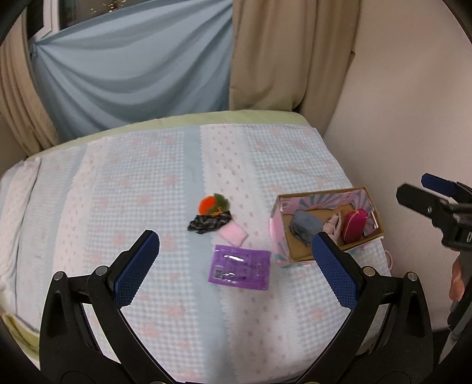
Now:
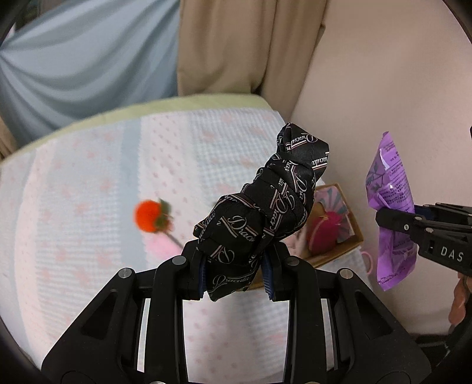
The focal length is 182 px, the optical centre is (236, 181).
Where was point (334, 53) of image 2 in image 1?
[362, 77]
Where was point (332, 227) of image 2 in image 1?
[361, 219]
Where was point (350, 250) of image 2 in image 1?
[373, 238]
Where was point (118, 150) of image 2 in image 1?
[181, 151]
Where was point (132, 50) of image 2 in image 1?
[185, 64]
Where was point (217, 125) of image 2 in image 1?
[267, 137]
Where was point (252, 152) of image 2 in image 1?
[298, 161]
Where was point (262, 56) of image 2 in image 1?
[303, 78]
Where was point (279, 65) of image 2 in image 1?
[317, 87]
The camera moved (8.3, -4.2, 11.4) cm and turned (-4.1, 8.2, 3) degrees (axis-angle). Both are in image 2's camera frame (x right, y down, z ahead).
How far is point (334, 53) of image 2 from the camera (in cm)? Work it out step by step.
Match in image 1: (362, 77)
Lens distortion: too large to triangulate
Estimated depth ≈ 50.2 cm
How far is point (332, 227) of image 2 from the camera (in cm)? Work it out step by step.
Match in image 1: (361, 219)
Lens distortion: too large to triangulate
Estimated depth ≈ 35.2 cm
